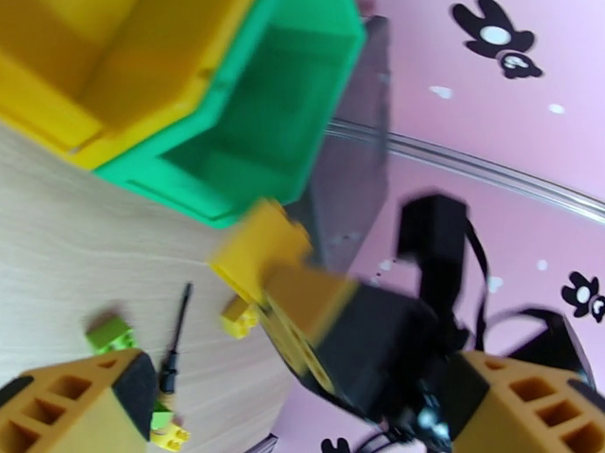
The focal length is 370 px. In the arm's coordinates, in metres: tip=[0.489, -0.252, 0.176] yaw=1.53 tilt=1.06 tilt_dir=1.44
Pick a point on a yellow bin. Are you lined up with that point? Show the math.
Yellow bin: pixel (89, 31)
Spot straight below the gripper: (36, 205)
Error right in the image ≈ 0.053 m
Error up in the image ≈ 0.078 m
Image right, in the arm's axes = (cos(yaw), sin(yaw)) = (cos(1.53), sin(1.53)) = (0.041, 0.999)
Image up, in the arm's axes = (-sin(yaw), cos(yaw)) = (-0.999, 0.041)
Move = error right × image right + error up × image up = 0.053 × (0.041, 0.999) + 0.078 × (-0.999, 0.041) = (-0.076, 0.056) m
New position = tip + move = (0.489, -0.252) + (-0.076, 0.056) = (0.413, -0.196) m
Distance to move = √((-0.076)² + 0.056²) = 0.094 m
Lined up (within 0.02 m)? 0.094 ≥ 0.02, so no
